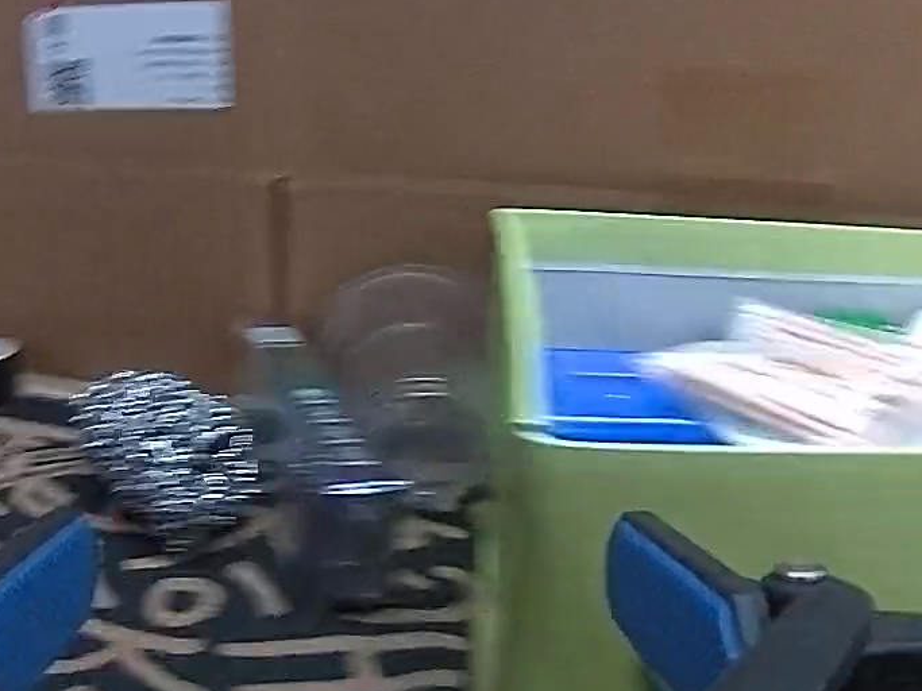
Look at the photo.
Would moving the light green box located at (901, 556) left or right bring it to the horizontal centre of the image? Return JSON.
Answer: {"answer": "left"}
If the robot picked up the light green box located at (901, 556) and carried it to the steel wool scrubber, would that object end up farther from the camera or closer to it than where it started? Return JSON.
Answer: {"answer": "farther"}
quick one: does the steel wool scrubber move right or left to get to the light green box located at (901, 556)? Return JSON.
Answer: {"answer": "right"}
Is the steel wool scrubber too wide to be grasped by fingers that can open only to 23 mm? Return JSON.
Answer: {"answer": true}
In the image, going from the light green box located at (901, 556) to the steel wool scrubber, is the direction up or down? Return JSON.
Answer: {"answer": "up"}
